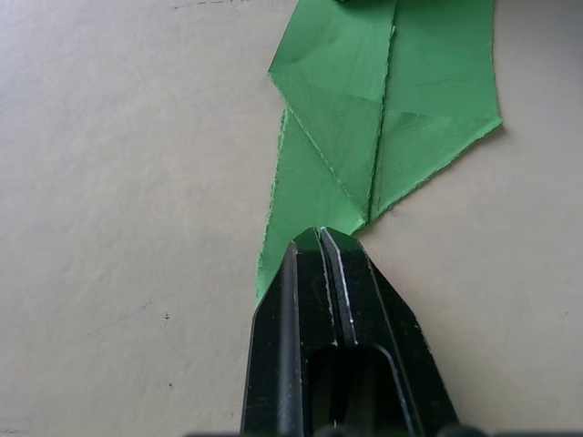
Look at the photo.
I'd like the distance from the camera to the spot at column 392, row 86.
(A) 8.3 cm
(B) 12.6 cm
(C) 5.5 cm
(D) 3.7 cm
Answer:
(B)
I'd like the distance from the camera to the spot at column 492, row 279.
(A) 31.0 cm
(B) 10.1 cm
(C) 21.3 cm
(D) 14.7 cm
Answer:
(B)
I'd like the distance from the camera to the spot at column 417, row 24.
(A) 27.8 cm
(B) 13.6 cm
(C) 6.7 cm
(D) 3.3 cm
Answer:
(B)
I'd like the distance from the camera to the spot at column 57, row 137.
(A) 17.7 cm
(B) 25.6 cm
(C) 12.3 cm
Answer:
(C)
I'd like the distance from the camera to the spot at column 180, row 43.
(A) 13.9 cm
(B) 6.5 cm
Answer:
(A)
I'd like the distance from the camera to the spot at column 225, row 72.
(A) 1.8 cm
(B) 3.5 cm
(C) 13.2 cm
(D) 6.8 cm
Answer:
(C)
